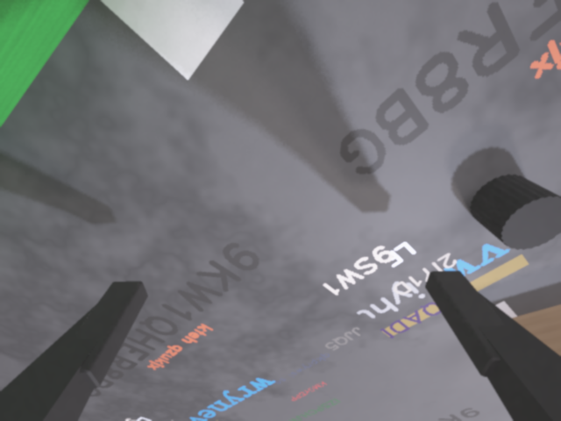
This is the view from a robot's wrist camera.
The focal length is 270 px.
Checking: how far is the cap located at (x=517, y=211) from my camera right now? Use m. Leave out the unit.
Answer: 0.093
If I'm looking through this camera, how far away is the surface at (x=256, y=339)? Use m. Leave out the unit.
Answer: 0.159
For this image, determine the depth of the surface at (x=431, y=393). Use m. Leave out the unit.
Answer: 0.197
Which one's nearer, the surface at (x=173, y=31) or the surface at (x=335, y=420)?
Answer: surface at (x=173, y=31)
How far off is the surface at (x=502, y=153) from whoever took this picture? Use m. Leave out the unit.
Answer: 0.101
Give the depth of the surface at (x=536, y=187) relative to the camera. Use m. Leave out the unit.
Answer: 0.096
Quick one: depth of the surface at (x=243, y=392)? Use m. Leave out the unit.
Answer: 0.191
